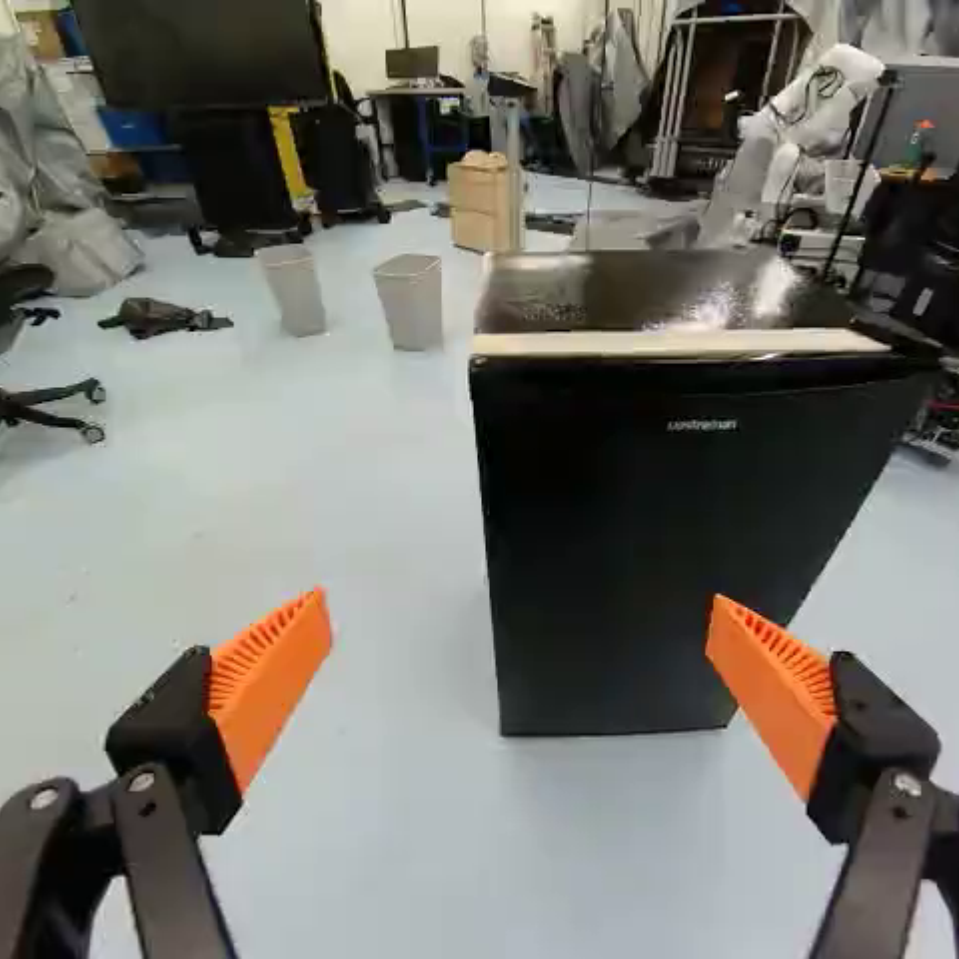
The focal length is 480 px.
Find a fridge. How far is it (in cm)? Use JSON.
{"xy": [666, 542], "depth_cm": 60.8}
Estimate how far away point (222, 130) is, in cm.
336.1
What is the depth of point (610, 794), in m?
0.88
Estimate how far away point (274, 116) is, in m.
3.73
